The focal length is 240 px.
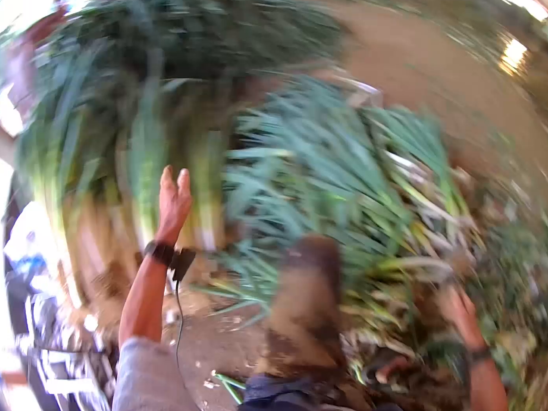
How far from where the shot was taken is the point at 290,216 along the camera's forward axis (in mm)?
840

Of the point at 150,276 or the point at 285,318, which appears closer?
the point at 150,276

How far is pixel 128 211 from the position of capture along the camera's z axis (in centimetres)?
67.3

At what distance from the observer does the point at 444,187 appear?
75.8 centimetres

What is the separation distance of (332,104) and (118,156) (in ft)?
2.79

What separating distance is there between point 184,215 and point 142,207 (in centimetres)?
31.9

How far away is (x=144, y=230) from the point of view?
677 millimetres

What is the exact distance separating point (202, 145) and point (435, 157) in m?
0.89

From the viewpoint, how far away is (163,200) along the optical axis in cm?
45.4

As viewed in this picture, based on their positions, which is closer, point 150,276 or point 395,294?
point 150,276

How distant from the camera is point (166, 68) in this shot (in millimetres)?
967

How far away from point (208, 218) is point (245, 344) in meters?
0.49

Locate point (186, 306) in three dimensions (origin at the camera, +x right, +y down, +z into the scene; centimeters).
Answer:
(-31.5, 35.1, 75.7)

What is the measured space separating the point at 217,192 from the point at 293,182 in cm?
28.7

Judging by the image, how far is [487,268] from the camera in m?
0.77

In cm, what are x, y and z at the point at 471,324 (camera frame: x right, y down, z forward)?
(38.8, 25.0, 32.0)

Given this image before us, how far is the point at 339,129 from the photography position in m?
0.80

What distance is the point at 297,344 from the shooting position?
41.7cm

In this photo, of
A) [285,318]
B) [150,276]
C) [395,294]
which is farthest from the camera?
[395,294]

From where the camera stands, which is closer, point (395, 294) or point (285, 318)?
point (285, 318)

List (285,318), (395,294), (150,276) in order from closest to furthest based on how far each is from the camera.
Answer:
(150,276), (285,318), (395,294)

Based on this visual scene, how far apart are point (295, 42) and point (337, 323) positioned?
54.49 inches

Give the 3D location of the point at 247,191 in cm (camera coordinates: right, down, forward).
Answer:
(-9.5, -5.1, 87.5)
